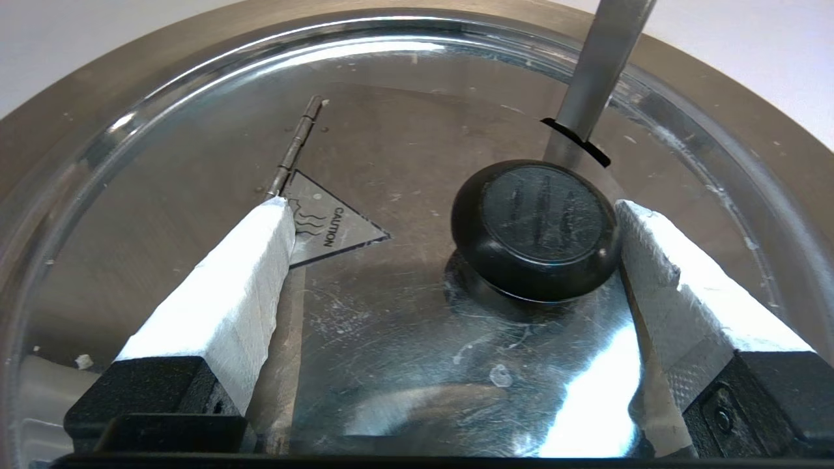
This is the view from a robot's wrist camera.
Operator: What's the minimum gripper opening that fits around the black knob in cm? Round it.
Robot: about 4 cm
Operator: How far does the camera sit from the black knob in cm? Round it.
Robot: about 11 cm
